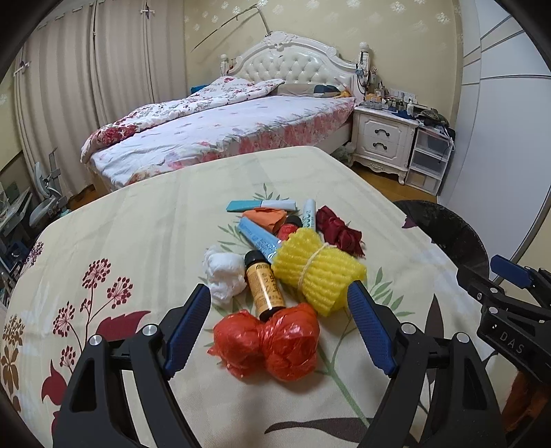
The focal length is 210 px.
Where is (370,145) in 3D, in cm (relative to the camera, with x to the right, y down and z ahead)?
(75.2, -70.4, 151.7)

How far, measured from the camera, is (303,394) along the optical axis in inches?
4.64

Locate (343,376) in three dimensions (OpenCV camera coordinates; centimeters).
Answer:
(4.9, 10.8, 12.6)

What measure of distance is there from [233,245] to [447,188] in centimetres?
159.7

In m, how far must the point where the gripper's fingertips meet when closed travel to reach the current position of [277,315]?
0.020

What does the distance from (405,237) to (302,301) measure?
155 mm

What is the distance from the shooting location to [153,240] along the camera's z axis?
0.245 metres

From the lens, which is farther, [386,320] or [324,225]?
[324,225]

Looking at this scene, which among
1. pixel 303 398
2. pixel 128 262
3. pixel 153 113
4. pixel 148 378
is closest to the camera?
pixel 148 378

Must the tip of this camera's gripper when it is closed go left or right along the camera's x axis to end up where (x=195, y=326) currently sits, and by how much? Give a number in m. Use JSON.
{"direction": "left", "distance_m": 0.039}

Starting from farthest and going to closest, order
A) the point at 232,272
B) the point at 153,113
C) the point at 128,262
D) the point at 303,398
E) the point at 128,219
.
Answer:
the point at 153,113 > the point at 128,219 > the point at 128,262 > the point at 232,272 > the point at 303,398

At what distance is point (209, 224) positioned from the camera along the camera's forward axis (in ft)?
0.864

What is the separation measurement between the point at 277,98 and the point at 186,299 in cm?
174.9

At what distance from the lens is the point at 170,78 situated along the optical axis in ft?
6.744

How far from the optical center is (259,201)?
285 millimetres

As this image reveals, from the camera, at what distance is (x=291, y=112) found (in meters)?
0.949

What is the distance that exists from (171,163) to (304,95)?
1.507m

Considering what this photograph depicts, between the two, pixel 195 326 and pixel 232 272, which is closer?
pixel 195 326

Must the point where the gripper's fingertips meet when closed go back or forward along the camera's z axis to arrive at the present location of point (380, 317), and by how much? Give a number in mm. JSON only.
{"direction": "back", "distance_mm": 52}

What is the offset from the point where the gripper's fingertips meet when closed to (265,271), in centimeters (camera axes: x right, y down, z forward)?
(-1.1, 0.0, 5.0)

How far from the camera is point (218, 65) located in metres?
2.213

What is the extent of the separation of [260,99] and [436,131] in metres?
1.431

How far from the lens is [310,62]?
1592mm

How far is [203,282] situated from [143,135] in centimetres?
101.9

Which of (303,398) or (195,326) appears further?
(303,398)

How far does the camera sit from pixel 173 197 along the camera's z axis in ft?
1.050

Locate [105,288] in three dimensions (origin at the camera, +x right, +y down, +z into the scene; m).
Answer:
(-0.209, 0.069, 0.183)
